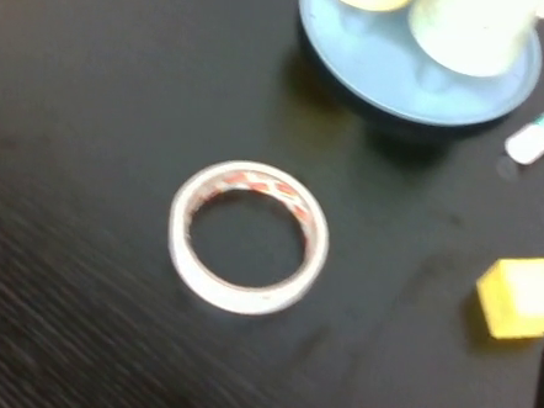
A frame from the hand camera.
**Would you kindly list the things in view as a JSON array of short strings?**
["roll of tape", "yellow block", "round blue-grey platform", "pale cylindrical object on the platform", "pale yellow object on the platform", "small white object with a teal end", "dark tabletop"]

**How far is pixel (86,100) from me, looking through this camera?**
0.48 meters

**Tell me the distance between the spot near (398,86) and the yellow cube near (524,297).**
0.19 meters

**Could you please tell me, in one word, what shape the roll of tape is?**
Ring

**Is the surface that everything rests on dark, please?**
Yes, it's dark.

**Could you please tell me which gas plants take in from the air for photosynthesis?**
Carbon dioxide

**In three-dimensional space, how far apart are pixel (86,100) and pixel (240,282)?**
0.16 meters

